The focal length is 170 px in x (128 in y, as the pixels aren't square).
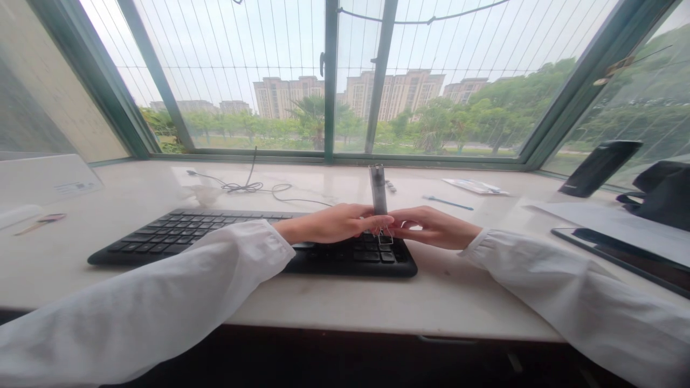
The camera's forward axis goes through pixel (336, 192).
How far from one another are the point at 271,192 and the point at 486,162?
99.6cm

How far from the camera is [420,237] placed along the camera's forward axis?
22.5 centimetres

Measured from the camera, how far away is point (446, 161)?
817 millimetres

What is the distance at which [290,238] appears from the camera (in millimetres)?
188

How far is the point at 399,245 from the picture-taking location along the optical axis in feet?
0.829

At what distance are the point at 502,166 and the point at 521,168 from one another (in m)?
0.082

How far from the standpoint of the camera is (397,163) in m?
0.831

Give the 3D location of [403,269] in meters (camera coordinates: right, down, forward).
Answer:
(0.086, 0.130, 0.213)

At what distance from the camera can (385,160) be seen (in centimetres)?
82.5

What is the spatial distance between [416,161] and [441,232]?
72.1cm

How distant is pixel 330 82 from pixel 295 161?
0.435 meters

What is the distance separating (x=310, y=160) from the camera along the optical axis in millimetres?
835

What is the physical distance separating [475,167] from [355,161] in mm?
595

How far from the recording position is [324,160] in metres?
0.800

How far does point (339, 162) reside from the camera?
799 millimetres

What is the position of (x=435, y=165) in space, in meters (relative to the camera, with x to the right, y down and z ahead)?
(0.498, -0.186, 0.839)

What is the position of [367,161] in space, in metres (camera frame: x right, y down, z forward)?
(0.155, -0.206, 0.819)
